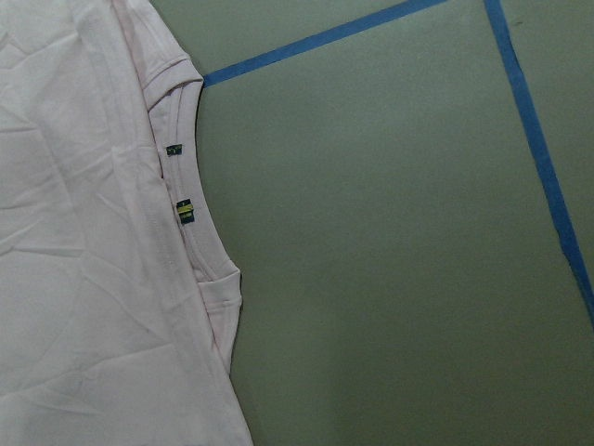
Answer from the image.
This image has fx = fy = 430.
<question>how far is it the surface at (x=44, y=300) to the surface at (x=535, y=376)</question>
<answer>Estimated: 36.8 centimetres.</answer>
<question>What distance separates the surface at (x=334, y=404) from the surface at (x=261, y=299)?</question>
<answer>About 8.8 centimetres apart.</answer>
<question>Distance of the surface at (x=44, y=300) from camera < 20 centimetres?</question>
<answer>No.</answer>
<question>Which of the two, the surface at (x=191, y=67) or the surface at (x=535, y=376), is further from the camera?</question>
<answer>The surface at (x=191, y=67) is farther.</answer>
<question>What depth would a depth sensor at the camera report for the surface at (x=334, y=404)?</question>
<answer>Estimated at 29.6 centimetres.</answer>
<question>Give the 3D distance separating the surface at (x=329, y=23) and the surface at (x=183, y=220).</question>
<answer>roughly 18.3 centimetres</answer>
